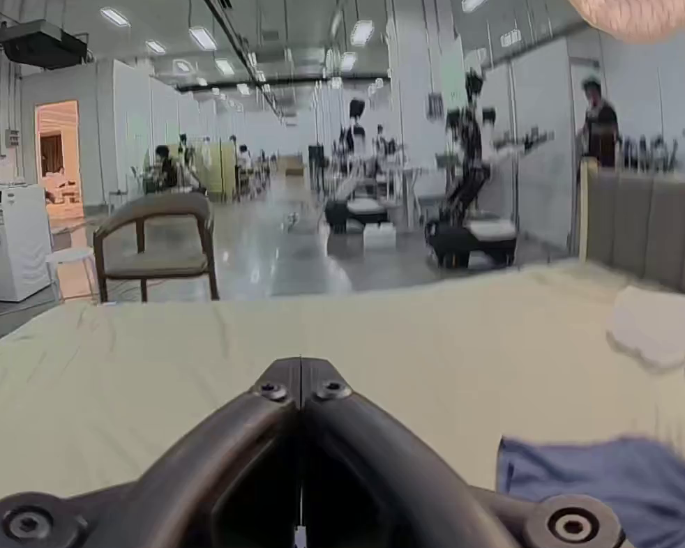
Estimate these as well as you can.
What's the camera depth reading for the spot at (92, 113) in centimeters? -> 599 centimetres.
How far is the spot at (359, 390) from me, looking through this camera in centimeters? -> 76 centimetres.
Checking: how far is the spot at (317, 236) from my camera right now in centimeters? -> 450 centimetres.
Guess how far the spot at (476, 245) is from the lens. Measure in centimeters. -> 287 centimetres.
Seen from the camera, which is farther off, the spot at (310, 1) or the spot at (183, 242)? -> The spot at (310, 1).
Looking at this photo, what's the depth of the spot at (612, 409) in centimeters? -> 60 centimetres.
